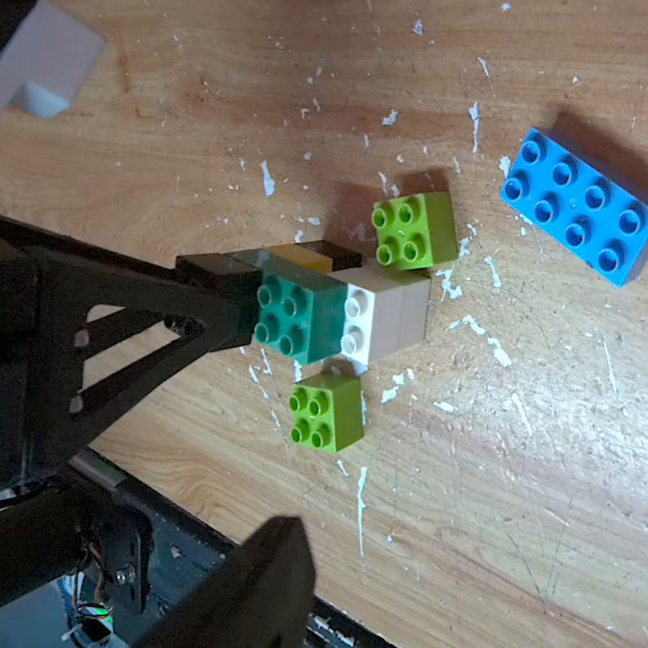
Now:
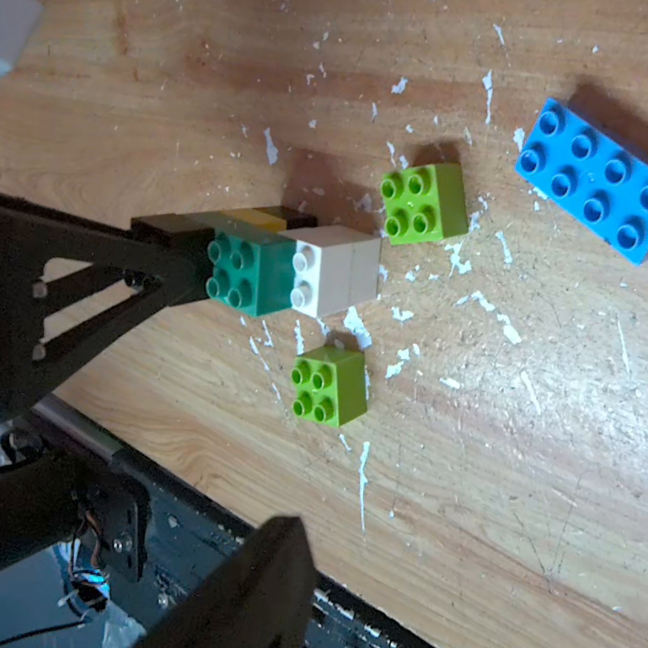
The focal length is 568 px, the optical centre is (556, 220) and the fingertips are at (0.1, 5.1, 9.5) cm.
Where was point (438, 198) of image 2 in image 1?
[428, 225]
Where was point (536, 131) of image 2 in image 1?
[519, 159]
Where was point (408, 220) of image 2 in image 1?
[399, 247]
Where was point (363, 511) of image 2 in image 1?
[361, 537]
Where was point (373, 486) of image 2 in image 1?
[371, 511]
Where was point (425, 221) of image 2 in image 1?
[415, 248]
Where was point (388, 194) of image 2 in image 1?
[380, 223]
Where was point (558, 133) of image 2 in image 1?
[539, 161]
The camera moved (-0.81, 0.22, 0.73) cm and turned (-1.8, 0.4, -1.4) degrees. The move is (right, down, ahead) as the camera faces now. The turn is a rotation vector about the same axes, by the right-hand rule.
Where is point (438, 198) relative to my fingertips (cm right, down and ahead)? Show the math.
Match in image 1: (428, 225)
Lens distortion: small
With the camera's turn undone = (428, 225) rotated by (1.8, -0.4, 1.4) degrees = (424, 204)
Disparity in x = 424 - 438 = -14 px
Pixels from centre = 424 - 556 = -132 px
Depth = (focal length × move right - pixels from centre × move ahead) / disparity = (568 × (-0.81) - (-132) × 0.73) / (-14) = (-460.08 - (-96.36)) / (-14) = -363.72 / (-14) = 26.0 cm
Right of the camera = (x - centre x) × depth / focal length = (438 - 556) × 26.0 / 568 = -5.4 cm
Down from the camera = (y - centre y) × depth / focal length = (198 - 220) × 26.0 / 568 = -1.0 cm
Offset = (right, down, depth) - fingertips = (-5.4, -1.0, 26.0) - (0.1, 5.1, 9.5) = (-5.5, -6.1, 16.5) cm
Between the fingers? no
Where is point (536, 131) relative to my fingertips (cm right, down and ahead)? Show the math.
Match in image 1: (519, 159)
Lens distortion: small
With the camera's turn undone = (519, 159) rotated by (1.8, -0.4, 1.4) degrees = (517, 140)
Disparity in x = 517 - 536 = -19 px
Pixels from centre = 517 - 556 = -39 px
Depth = (focal length × move right - pixels from centre × move ahead) / disparity = (568 × (-0.81) - (-39) × 0.73) / (-19) = (-460.08 - (-28.47)) / (-19) = -431.61 / (-19) = 22.7 cm
Right of the camera ≈ -0.8 cm
Down from the camera ≈ -3.3 cm
Offset = (right, down, depth) - fingertips = (-0.8, -3.3, 22.7) - (0.1, 5.1, 9.5) = (-0.9, -8.4, 13.2) cm
Between the fingers? no
